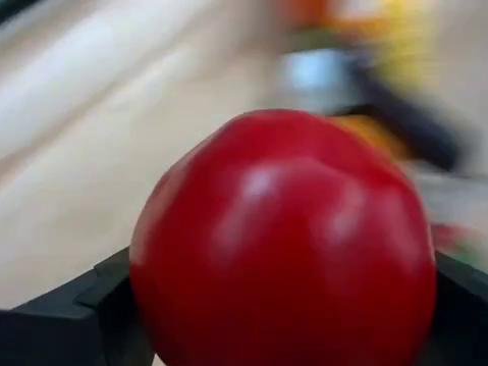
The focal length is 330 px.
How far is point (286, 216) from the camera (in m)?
0.059
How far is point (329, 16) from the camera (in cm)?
30.1
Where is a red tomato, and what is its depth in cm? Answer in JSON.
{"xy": [285, 240], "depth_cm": 5.9}
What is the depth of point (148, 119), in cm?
27.3
